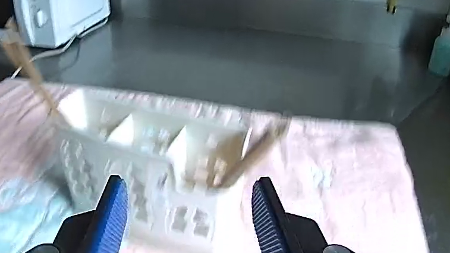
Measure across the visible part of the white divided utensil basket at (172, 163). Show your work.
Actual size ≈ 12.9 cm
Edge pixels: (128, 230), (155, 111)
Apparent size = √((155 − 128)² + (230 − 111)²) = 122 px
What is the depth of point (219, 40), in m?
0.99
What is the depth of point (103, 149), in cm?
32.8
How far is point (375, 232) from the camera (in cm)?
37.8
